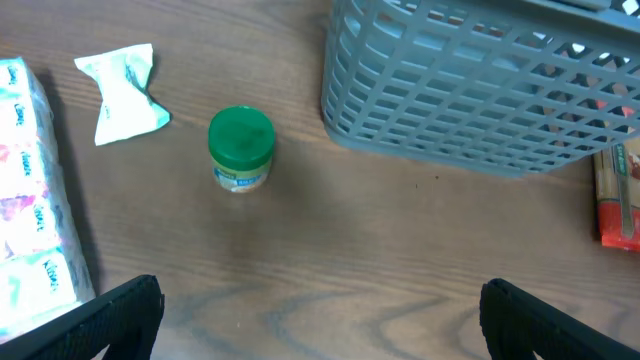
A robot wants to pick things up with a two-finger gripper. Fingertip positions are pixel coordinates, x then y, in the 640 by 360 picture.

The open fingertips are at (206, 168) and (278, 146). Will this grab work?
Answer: Yes

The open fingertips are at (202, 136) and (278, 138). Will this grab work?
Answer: Yes

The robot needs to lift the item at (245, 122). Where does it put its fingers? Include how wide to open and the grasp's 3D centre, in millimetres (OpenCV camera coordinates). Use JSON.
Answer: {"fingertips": [[199, 146], [281, 150]], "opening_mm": 86, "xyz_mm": [-87, -34, 349]}

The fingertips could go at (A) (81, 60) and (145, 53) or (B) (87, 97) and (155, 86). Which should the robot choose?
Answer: B

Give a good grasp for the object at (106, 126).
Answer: [[92, 99], [153, 90]]

